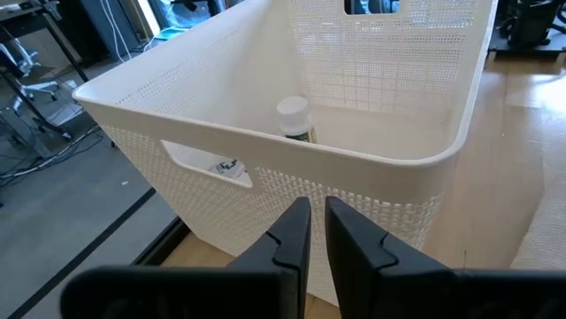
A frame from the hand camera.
Could you check which is nearer to the camera, pixel x=505, y=67 or pixel x=195, y=219? Answer: Pixel x=195, y=219
From the viewpoint of this shot, is pixel x=73, y=184 under 100 centimeters away? (Y/N) Answer: N
What's the 3D distance pixel x=73, y=184 to pixel x=533, y=156? A rough figure will do. Answer: 246 centimeters
So how far away from us is pixel x=17, y=28 in this picture? A rough figure will do. Answer: 208 centimeters
What's the camera depth reading for pixel x=533, y=156? A rough figure will do. Answer: 39 centimeters
Camera distance of pixel x=488, y=253? A rough figure will do. Answer: 30 centimeters
